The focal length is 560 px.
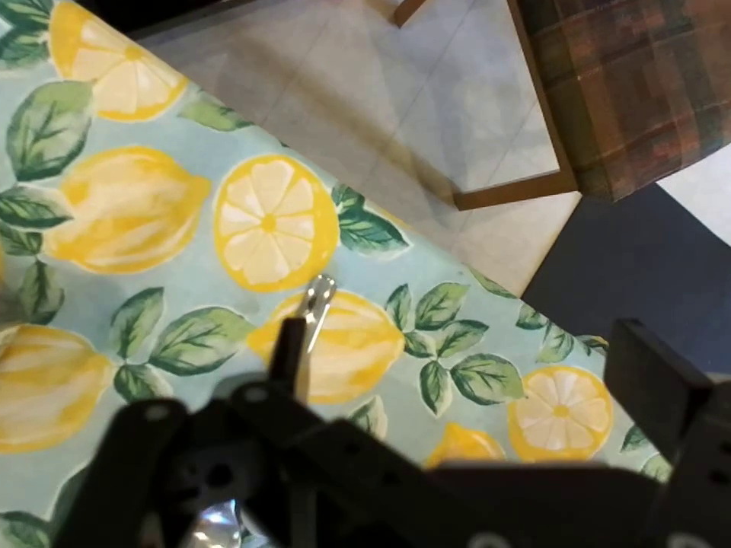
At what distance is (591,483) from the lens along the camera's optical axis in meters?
0.093

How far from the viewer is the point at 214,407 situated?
0.118 meters

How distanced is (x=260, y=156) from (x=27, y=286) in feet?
0.464

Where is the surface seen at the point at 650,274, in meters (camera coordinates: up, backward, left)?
(-0.001, -1.329, -0.671)

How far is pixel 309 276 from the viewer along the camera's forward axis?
0.330m

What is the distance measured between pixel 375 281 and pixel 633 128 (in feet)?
1.831

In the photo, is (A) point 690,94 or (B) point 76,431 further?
(A) point 690,94

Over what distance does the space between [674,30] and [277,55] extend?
2.194 ft

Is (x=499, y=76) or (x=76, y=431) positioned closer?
(x=76, y=431)

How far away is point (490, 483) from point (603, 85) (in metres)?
0.745

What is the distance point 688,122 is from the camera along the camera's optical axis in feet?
2.503

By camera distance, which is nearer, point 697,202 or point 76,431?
point 76,431

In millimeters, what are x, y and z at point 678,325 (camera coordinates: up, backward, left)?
(-124, -1359, -751)

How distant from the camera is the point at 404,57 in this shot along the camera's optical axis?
113.8cm

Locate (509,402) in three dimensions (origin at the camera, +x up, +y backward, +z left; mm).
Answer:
(-84, -369, -94)

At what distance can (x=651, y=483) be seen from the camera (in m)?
0.093

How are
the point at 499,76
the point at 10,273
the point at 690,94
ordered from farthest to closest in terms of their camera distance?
1. the point at 499,76
2. the point at 690,94
3. the point at 10,273

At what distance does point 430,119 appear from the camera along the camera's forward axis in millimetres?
1158

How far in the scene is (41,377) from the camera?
0.293 metres

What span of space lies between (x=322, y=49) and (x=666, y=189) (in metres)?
0.864

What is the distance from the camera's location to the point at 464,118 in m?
1.177

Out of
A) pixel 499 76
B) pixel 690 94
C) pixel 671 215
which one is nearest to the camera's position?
pixel 690 94

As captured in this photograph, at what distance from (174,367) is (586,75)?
63.9 cm
